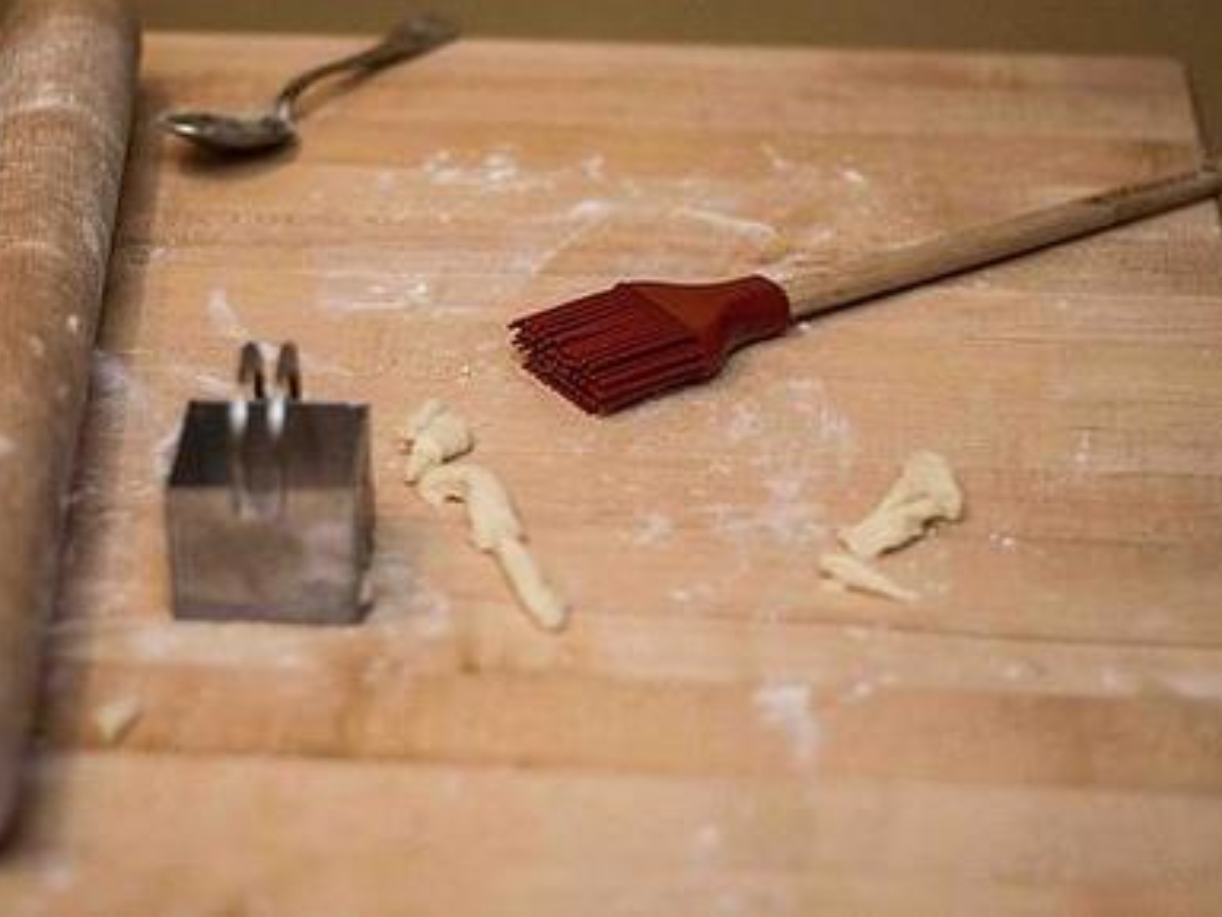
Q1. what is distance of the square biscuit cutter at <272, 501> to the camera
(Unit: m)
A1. 0.891 m.

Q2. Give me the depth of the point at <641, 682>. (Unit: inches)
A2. 35.5 in.

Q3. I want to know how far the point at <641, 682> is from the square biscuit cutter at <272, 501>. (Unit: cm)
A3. 11.0 cm.

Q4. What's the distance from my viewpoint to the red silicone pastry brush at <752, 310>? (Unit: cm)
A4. 101.3 cm.

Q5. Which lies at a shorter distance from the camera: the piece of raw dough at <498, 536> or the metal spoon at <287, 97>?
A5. The piece of raw dough.

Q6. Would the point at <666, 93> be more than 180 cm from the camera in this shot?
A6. No.

